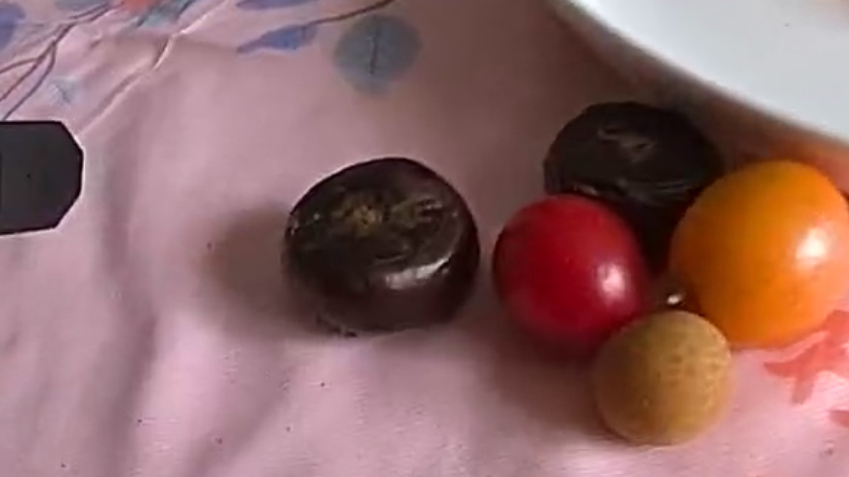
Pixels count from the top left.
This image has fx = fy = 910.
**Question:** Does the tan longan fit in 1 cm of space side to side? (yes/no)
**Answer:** no

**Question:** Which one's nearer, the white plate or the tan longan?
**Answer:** tan longan

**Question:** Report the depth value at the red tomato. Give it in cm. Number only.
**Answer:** 16.5

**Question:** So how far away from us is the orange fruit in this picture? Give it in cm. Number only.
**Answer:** 15.6

